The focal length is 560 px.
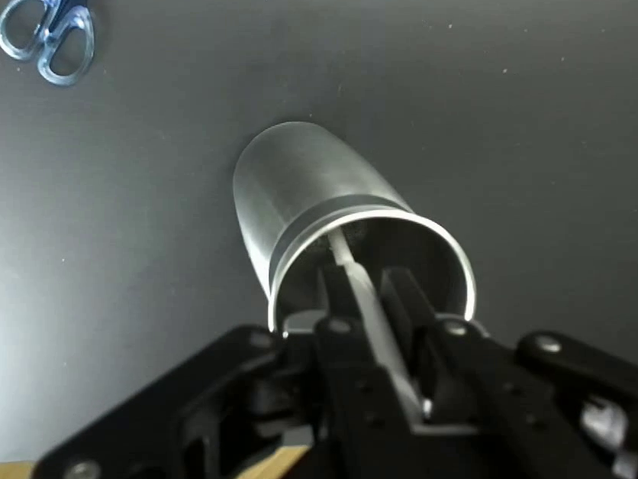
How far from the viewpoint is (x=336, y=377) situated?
10.3 centimetres

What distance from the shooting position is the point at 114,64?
0.389 metres

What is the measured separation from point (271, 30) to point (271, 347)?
334mm

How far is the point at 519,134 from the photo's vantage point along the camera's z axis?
0.463 meters

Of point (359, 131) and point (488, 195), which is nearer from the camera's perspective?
point (359, 131)

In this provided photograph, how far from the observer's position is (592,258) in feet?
1.690

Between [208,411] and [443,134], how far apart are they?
0.389m

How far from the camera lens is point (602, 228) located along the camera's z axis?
0.506 metres

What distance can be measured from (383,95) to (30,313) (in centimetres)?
33.1

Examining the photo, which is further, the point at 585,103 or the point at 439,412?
the point at 585,103

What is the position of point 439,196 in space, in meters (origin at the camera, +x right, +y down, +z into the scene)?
(0.098, -0.035, 0.469)

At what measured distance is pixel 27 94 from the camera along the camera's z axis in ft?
1.261

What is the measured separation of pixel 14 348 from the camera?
17.54 inches

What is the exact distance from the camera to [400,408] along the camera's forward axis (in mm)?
95

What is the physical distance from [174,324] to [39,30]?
24.5 cm

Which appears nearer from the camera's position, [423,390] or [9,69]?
[423,390]

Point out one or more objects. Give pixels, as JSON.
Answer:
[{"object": "brush", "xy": [378, 331]}]

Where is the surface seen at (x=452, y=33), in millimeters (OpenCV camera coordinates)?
(98, -152, 427)
